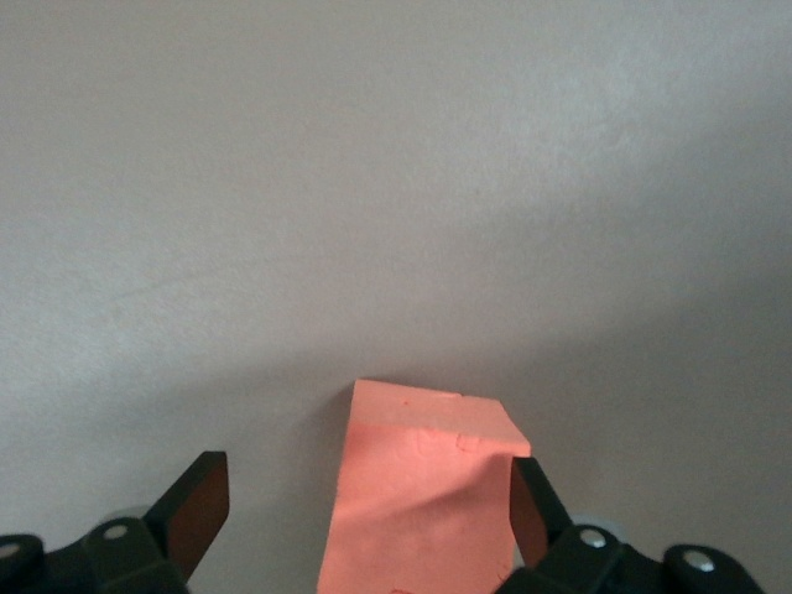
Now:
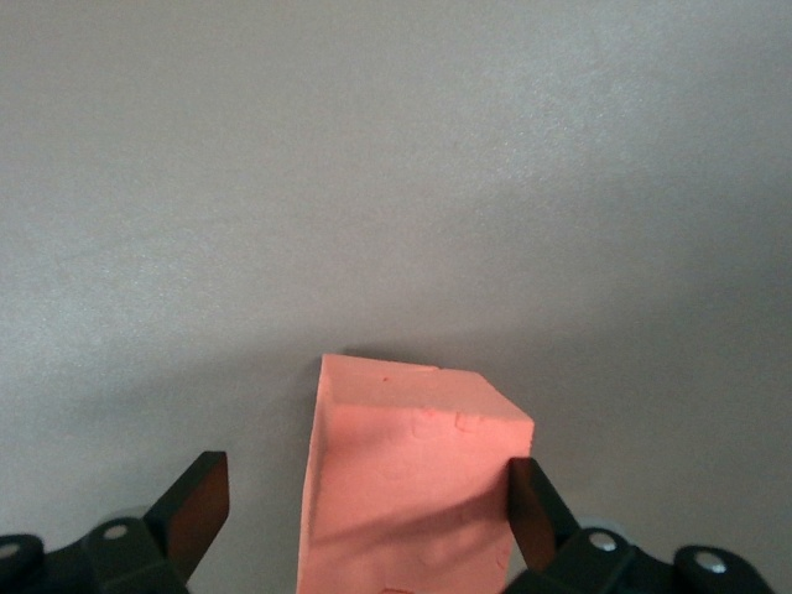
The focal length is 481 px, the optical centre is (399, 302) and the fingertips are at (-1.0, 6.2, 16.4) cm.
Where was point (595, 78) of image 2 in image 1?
[605, 132]
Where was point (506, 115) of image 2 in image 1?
[524, 166]
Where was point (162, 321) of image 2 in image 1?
[206, 352]
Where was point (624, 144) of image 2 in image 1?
[631, 191]
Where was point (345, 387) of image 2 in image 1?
[365, 408]
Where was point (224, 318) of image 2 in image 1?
[263, 349]
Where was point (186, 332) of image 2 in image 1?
[226, 361]
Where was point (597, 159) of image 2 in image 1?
[607, 204]
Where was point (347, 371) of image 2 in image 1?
[372, 395]
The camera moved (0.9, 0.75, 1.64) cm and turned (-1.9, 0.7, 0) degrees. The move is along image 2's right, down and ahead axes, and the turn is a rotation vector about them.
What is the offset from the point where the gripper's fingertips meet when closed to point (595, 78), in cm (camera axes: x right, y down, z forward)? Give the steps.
Same point in image 1: (605, 132)
Lens distortion: small
Corrected for the turn = (605, 132) rotated by (1.9, -0.7, 0) degrees = (601, 115)
Disparity in y = 115 - 78 = 37 px
Pixels from centre = 115 - 302 = -187 px
Depth = (focal length × move down - pixels from centre × move ahead) / disparity = (481 × 0.75 - (-187) × 1.64) / 37 = (360.75 - (-306.68)) / 37 = 667.43 / 37 = 18.0 cm
Right of the camera = (x - centre x) × depth / focal length = (595 - 399) × 18.0 / 481 = 7.3 cm
Down from the camera = (y - centre y) × depth / focal length = (78 - 302) × 18.0 / 481 = -8.4 cm
From the fingertips = (right, down, depth) - fingertips = (7.3, -8.4, 18.0) - (-1.0, 6.2, 16.4) = (8.3, -14.6, 1.6) cm
Between the fingers? no
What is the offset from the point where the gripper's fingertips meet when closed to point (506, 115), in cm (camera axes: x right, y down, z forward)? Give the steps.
Same point in image 1: (524, 166)
Lens distortion: small
Corrected for the turn = (524, 166) rotated by (1.9, -0.7, 0) degrees = (519, 149)
Disparity in y = 149 - 115 = 34 px
Pixels from centre = 149 - 302 = -153 px
Depth = (focal length × move down - pixels from centre × move ahead) / disparity = (481 × 0.75 - (-153) × 1.64) / 34 = (360.75 - (-250.92)) / 34 = 611.67 / 34 = 18.0 cm
Right of the camera = (x - centre x) × depth / focal length = (506 - 399) × 18.0 / 481 = 4.0 cm
Down from the camera = (y - centre y) × depth / focal length = (115 - 302) × 18.0 / 481 = -7.0 cm
From the fingertips = (right, down, depth) - fingertips = (4.0, -7.0, 18.0) - (-1.0, 6.2, 16.4) = (5.0, -13.2, 1.6) cm
Between the fingers? no
